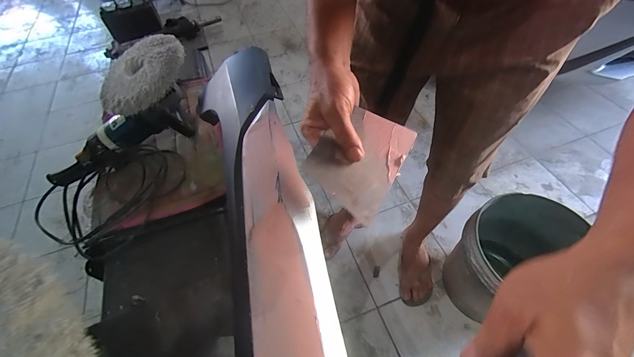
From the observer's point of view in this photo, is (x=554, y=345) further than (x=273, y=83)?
No

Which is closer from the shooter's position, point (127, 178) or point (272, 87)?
point (272, 87)

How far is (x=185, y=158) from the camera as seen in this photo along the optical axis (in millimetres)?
768

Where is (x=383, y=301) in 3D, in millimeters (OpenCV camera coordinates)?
(219, 402, 923)

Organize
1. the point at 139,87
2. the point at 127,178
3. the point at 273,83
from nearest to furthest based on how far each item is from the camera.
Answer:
the point at 273,83
the point at 139,87
the point at 127,178

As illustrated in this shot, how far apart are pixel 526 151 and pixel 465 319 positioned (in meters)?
0.825

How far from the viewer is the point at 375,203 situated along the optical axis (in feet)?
1.009

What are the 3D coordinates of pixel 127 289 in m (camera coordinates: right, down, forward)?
(-0.406, 0.237, 0.604)

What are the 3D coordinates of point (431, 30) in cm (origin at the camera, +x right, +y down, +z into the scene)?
(19.1, -24.6, 46.9)

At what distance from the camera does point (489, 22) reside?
437 millimetres

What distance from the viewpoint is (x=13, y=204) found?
4.751 feet

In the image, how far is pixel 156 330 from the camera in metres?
0.337

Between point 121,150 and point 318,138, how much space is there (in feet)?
2.287

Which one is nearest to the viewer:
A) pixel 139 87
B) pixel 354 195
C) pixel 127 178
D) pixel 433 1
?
pixel 354 195

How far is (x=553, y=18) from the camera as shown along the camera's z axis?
1.340 feet

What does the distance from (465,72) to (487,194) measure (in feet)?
2.659

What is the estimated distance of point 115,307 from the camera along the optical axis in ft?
1.955

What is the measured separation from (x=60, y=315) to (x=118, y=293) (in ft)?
1.907

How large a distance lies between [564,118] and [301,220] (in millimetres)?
1656

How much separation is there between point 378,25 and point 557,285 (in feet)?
1.591

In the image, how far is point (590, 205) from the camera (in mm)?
1062

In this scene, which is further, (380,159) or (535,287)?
(380,159)

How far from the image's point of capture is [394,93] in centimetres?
57.6
